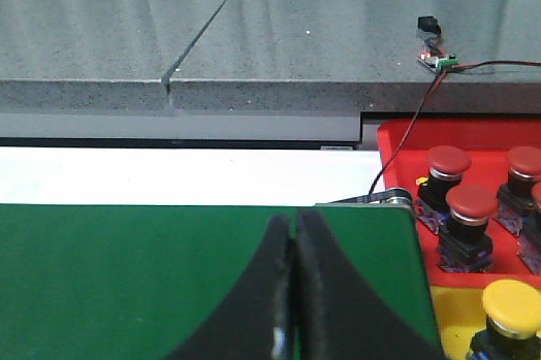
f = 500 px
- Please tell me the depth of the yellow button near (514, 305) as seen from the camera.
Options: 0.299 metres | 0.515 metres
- 0.299 metres
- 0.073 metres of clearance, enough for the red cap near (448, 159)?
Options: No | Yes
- Yes
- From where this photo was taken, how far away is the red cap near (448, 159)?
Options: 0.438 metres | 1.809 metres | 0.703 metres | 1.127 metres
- 0.438 metres
